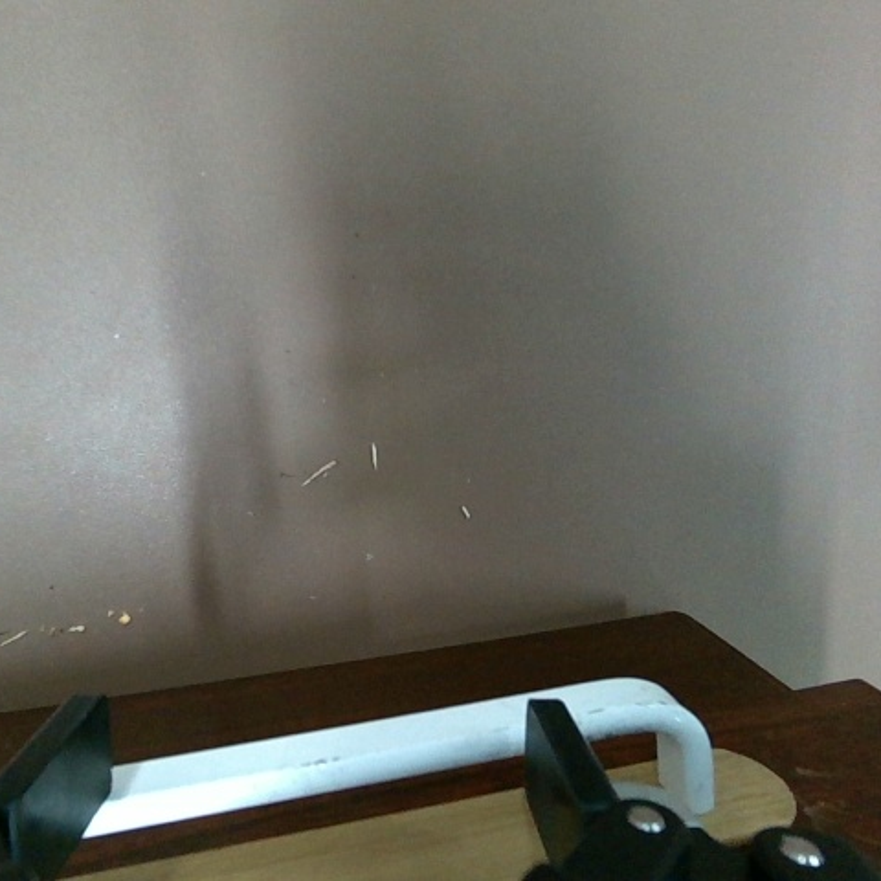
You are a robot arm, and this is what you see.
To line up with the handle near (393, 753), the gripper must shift right.
